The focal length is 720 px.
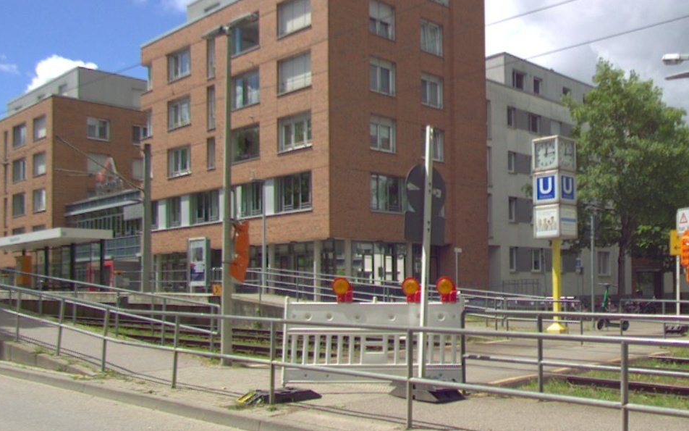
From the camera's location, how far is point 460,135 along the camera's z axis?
3903 centimetres

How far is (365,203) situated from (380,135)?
3.61 metres

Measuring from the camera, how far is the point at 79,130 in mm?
60731

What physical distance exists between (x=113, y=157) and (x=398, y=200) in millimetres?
33332

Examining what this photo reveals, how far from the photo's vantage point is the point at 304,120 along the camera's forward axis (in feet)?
116

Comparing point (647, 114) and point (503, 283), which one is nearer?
point (647, 114)

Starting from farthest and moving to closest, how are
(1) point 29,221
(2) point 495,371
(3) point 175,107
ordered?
(1) point 29,221 > (3) point 175,107 > (2) point 495,371

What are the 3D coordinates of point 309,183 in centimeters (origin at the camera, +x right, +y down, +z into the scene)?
(-151, -143, 3474)

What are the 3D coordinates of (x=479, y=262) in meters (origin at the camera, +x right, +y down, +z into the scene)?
(7.47, 2.50, 39.14)

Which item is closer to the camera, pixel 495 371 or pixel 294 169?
pixel 495 371

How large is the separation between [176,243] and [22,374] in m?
32.7

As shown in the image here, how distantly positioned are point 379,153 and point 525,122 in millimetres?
14119

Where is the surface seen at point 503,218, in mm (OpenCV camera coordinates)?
(9658, 145, 42993)

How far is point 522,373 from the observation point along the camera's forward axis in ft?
32.0

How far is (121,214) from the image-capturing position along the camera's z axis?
52477 millimetres

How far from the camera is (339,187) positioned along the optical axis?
1323 inches

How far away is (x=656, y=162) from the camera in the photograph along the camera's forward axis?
33.7 m

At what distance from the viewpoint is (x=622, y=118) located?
39.7 m

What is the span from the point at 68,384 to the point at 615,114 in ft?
109

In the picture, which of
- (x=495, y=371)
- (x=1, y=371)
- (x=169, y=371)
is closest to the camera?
(x=495, y=371)

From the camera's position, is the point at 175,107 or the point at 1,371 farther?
the point at 175,107

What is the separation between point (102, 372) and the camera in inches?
415

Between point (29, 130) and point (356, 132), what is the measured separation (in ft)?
125
